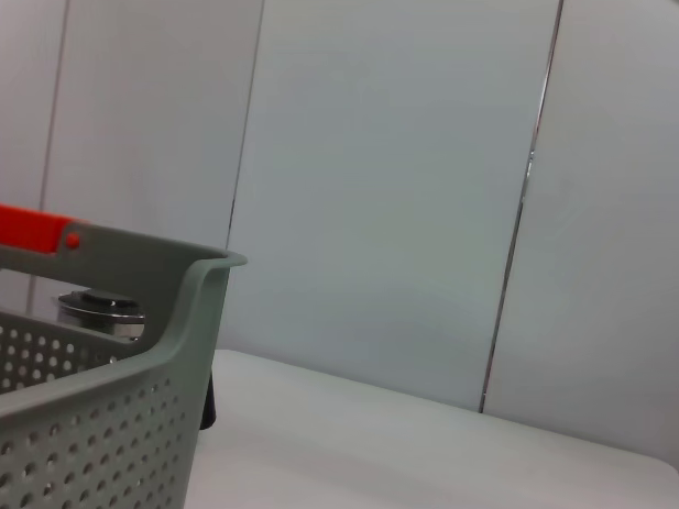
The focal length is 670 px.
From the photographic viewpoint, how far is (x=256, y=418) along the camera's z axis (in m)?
0.68

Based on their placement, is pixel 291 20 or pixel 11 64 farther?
pixel 291 20

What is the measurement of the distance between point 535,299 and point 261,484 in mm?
435

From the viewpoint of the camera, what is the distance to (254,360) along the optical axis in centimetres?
90.6

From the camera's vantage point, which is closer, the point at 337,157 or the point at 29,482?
the point at 29,482

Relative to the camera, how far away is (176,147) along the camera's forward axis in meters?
0.78

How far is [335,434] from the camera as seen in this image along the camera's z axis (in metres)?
0.67

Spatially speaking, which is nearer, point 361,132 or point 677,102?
point 677,102

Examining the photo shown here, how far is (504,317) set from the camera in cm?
83.2

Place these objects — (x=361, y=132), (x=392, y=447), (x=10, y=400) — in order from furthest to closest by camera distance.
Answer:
(x=361, y=132)
(x=392, y=447)
(x=10, y=400)

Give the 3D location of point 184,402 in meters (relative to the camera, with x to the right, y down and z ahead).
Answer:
(-0.071, 0.068, 0.306)

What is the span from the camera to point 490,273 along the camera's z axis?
837mm

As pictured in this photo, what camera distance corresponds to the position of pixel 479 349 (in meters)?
0.84

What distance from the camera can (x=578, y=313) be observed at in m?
0.81

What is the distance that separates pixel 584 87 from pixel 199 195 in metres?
0.49

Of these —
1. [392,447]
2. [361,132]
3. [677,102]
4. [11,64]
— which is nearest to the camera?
[11,64]

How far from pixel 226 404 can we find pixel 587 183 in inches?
19.16

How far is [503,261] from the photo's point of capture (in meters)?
0.83

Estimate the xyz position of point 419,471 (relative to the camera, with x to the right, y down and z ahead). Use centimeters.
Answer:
(7.3, 19.8, 61.4)

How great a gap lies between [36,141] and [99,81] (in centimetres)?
9.7

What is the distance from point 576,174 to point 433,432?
0.35m

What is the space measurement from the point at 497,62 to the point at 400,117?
0.446 feet

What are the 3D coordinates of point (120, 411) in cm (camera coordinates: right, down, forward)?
(-8.2, 5.9, 25.2)
